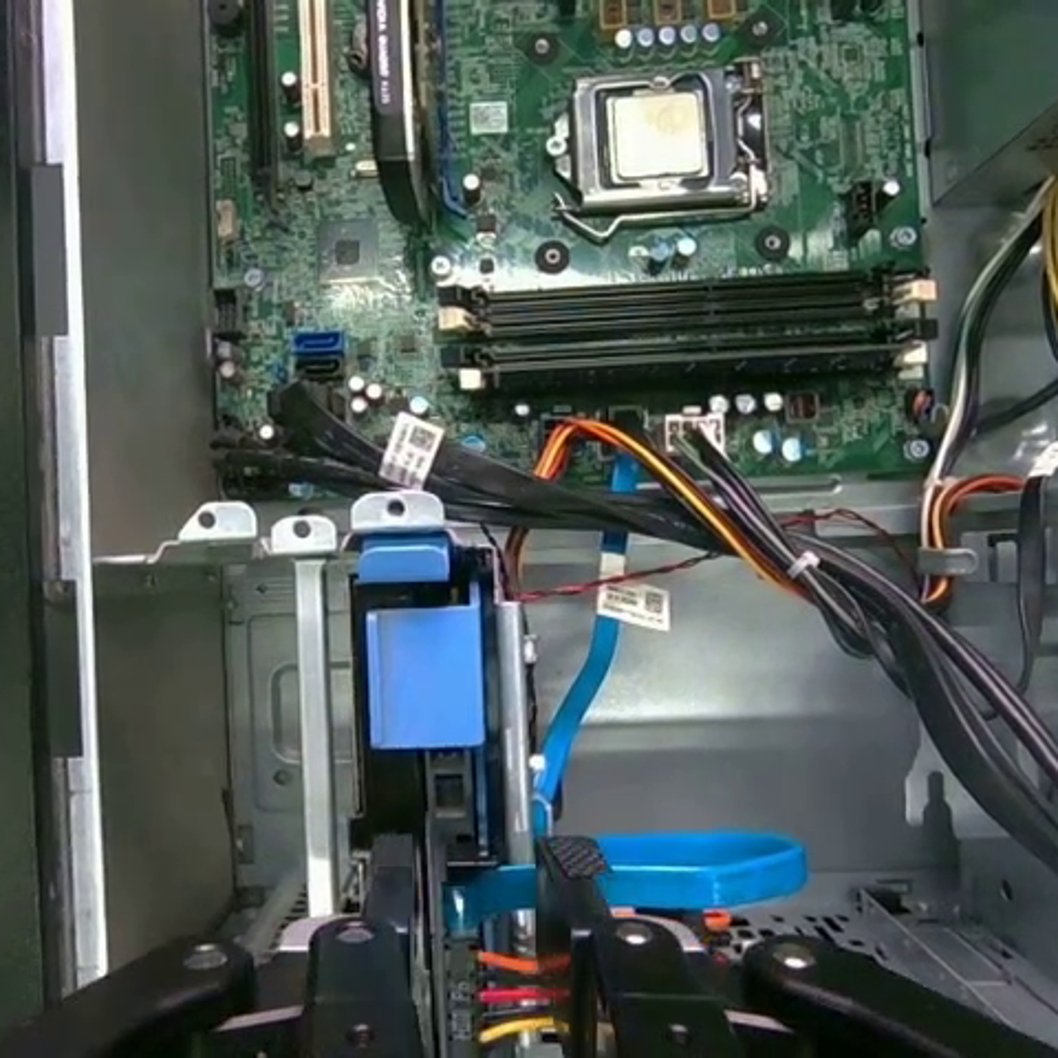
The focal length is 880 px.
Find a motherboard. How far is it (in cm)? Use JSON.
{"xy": [505, 219], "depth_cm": 30.7}
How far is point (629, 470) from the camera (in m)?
0.266
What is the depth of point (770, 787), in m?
0.312
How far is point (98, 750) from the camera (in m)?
0.160
